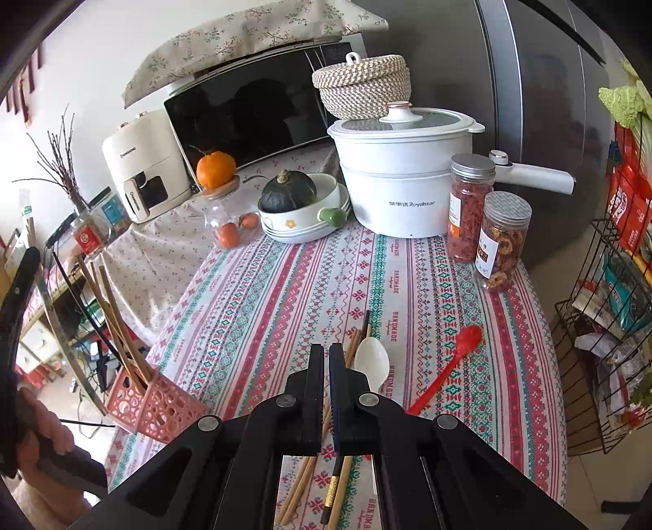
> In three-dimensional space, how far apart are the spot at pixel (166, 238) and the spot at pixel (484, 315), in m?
0.734 m.
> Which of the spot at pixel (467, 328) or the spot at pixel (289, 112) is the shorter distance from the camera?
The spot at pixel (467, 328).
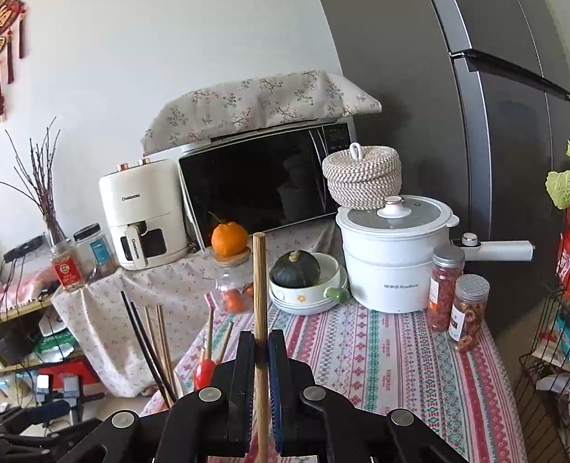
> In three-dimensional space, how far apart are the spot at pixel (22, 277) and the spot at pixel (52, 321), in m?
0.237 m.
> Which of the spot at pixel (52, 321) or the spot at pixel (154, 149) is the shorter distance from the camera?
The spot at pixel (154, 149).
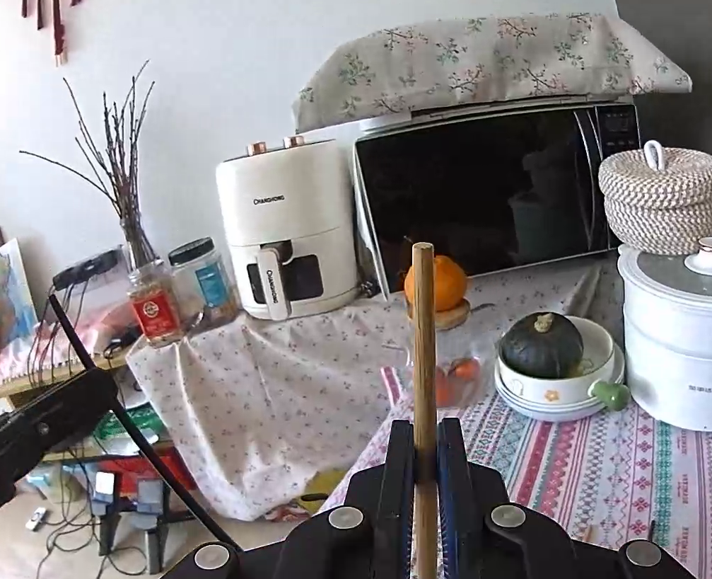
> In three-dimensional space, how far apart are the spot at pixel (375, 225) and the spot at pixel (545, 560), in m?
0.586 m.
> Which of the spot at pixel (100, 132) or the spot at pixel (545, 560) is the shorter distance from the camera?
The spot at pixel (545, 560).
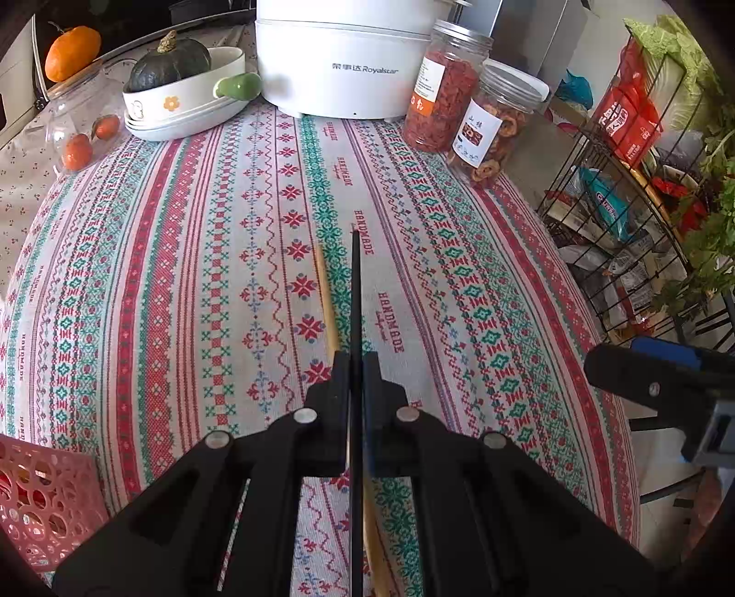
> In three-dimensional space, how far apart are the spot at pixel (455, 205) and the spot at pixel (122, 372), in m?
0.284 m.
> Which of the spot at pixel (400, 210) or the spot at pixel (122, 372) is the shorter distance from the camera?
The spot at pixel (122, 372).
